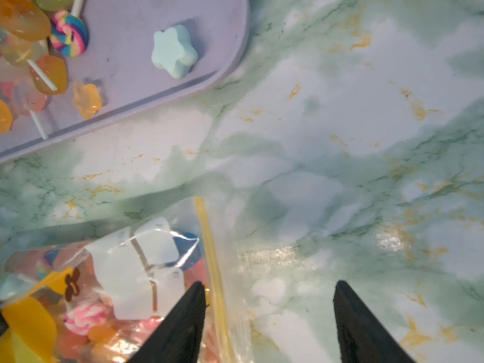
### Which direction, left or right, aligns the end effector with the lilac tray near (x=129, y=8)? Answer in JSON.
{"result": "left"}

### what's the forward distance to the lilac tray from the fingertips along the gripper's axis
Use inches. Roughly is fine. Answer in JSON.
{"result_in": 4}

### Tell me how much farther the gripper must advance to line up with the ziploc bag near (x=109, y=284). Use inches. Roughly is fine. Answer in JSON.
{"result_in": 1}

### how far left-right is the ziploc bag relative to the hand
Use inches. Roughly is fine. Answer in JSON. Positive means right.
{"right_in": -4}

